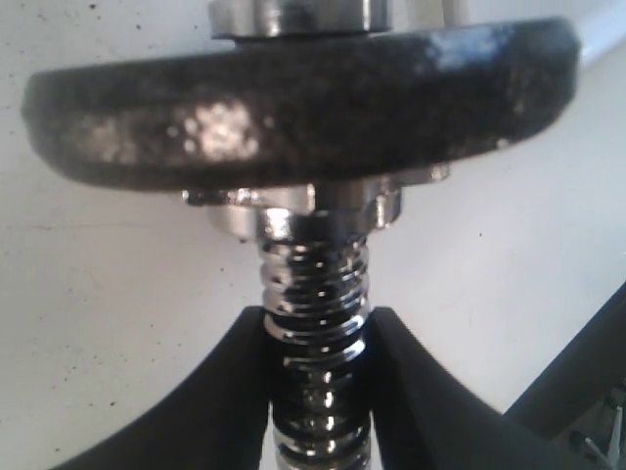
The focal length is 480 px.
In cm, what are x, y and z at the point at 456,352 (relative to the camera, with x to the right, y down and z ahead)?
(6.9, 6.6, 23.0)

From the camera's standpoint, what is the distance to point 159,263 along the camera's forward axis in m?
0.14

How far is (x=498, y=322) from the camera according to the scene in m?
0.24

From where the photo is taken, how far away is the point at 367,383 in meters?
0.09

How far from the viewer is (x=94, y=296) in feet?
0.42

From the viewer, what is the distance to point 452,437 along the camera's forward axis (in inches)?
2.44

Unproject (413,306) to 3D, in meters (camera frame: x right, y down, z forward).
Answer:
(0.043, 0.039, 0.203)

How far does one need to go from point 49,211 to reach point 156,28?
0.172ft

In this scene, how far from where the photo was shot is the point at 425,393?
72mm

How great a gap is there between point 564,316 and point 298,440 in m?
0.25

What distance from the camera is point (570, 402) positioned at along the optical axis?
33.0 cm

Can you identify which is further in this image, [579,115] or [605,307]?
[605,307]

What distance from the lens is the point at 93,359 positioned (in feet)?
0.43

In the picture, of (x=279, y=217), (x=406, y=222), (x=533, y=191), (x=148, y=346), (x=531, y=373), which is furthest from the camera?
(x=531, y=373)

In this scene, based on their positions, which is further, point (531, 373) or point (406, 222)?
point (531, 373)

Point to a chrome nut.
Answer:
(328, 208)

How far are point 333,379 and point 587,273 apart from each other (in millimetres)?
258

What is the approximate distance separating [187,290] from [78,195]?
0.135 ft
